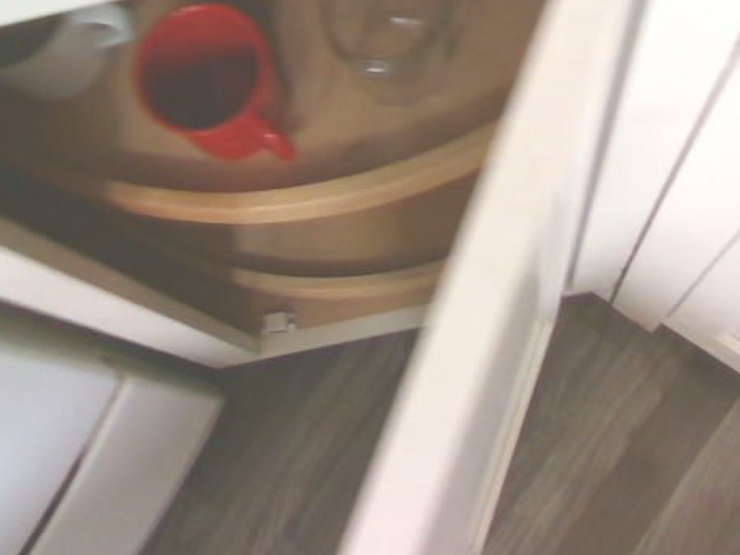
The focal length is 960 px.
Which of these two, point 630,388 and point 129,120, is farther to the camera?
point 630,388

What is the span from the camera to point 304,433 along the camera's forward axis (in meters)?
1.09

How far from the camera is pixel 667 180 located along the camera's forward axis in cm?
63.4

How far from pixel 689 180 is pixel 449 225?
0.38 m

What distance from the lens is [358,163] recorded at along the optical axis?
0.69 m

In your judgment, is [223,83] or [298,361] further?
[298,361]

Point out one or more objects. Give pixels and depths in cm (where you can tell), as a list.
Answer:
- glass (382,11)
- red mug (199,83): 70.6 cm

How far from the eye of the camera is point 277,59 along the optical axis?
2.304ft

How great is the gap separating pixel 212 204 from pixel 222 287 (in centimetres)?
34.3

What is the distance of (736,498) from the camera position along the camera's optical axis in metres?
1.00

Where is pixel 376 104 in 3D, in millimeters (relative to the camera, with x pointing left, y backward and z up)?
(-5, -691, 124)

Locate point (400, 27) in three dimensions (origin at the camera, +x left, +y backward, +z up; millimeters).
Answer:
(-22, -696, 179)

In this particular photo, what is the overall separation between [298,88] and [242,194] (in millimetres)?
91

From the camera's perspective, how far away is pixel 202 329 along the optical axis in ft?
2.80

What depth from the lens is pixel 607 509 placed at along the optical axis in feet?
3.34

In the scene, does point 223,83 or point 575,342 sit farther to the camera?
point 575,342

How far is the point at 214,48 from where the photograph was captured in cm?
68.4

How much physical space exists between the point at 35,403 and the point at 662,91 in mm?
488
